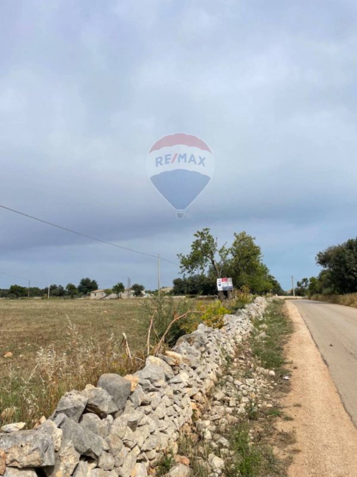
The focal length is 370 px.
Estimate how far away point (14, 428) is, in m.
3.05
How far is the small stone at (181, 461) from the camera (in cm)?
429.7
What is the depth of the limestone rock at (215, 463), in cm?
426.6
